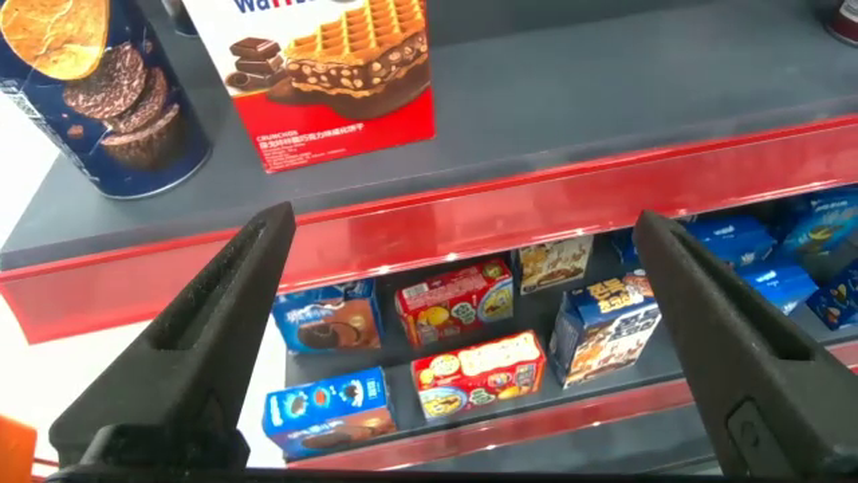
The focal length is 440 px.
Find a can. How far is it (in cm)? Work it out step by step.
Location: (87, 75)
Edge pixels: (32, 120), (164, 54)
Size in pixels = √((164 − 32)² + (120 − 54)²) = 148 px
True size ≈ 6.8 cm
Depth = focal length × true size ÷ size in pixels = 440 × 6.8 ÷ 148 = 20.2 cm
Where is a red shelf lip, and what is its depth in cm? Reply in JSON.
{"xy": [543, 423], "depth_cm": 54.7}
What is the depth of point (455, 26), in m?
0.32
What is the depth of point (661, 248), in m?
0.11
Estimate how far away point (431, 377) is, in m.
0.49
